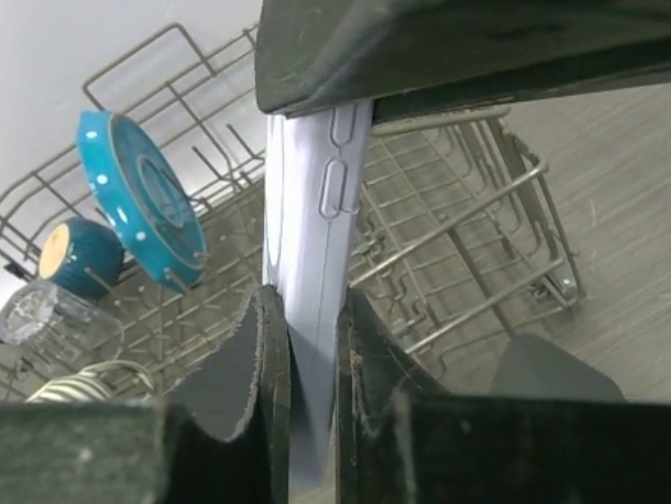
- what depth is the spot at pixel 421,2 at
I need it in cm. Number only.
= 4.1
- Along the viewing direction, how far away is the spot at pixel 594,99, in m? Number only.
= 0.550
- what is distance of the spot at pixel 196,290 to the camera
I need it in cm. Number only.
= 64.4
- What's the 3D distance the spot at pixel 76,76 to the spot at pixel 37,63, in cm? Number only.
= 4.2
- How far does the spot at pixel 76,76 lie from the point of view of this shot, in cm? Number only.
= 65.1
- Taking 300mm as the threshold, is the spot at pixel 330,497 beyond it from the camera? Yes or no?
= yes
